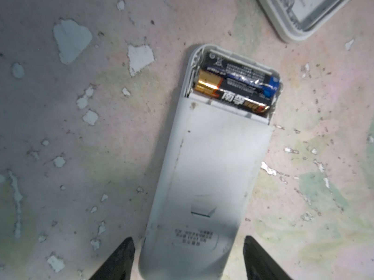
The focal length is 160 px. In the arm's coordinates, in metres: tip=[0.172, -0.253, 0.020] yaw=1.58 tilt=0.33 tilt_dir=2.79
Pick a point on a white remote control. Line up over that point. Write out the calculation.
White remote control: at (209, 174)
Going straight down, the gripper lands at: (186, 244)
Gap right in the picture ≈ 0.012 m
Gap up in the picture ≈ 0.040 m
Picture right, in the arm's axes = (cos(yaw), sin(yaw)) = (cos(1.58), sin(1.58)) = (-0.009, 1.000)
Picture up, in the arm's axes = (-sin(yaw), cos(yaw)) = (-1.000, -0.009)
Move = gap right × picture right + gap up × picture up = 0.012 × (-0.009, 1.000) + 0.040 × (-1.000, -0.009) = (-0.040, 0.012) m
Goal = tip + move = (0.172, -0.253) + (-0.040, 0.012) = (0.132, -0.241) m
Length of the move = √((-0.040)² + 0.012²) = 0.042 m
Already lined up (within 0.02 m)? 0.042 ≥ 0.02, so no
